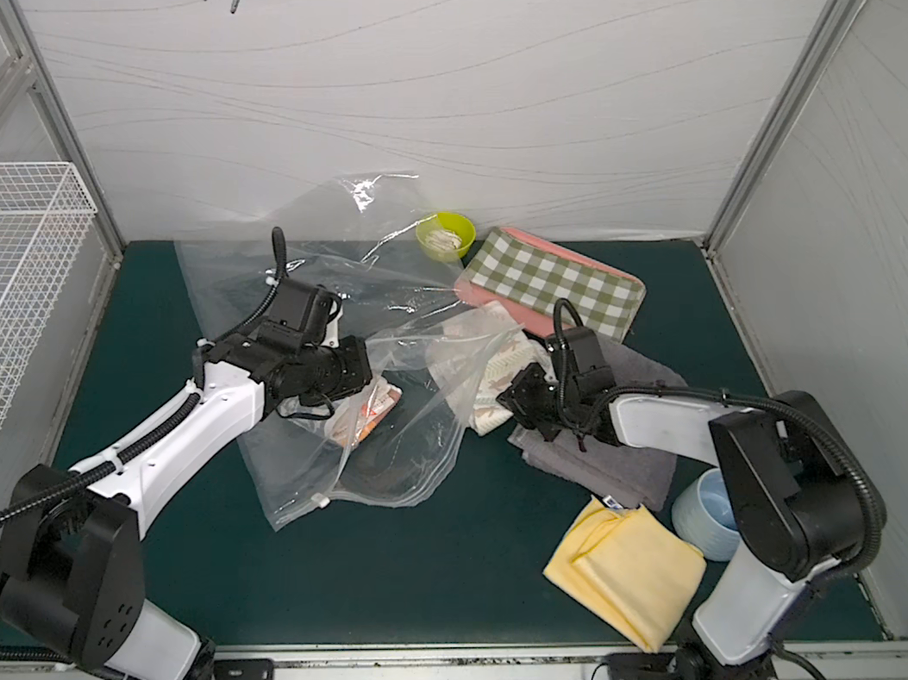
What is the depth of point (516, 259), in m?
1.210
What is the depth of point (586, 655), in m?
0.792
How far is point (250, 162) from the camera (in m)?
1.121
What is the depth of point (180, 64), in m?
0.985
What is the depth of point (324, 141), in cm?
109.5
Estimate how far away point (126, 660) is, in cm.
53.6
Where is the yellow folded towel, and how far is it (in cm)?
(632, 568), 84.0 cm
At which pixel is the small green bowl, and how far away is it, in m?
(445, 235), 1.212 m
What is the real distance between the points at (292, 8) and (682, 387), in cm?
82.1
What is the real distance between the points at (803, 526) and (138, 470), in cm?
51.1
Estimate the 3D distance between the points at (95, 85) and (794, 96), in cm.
111.3
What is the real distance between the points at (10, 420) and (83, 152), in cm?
60.8
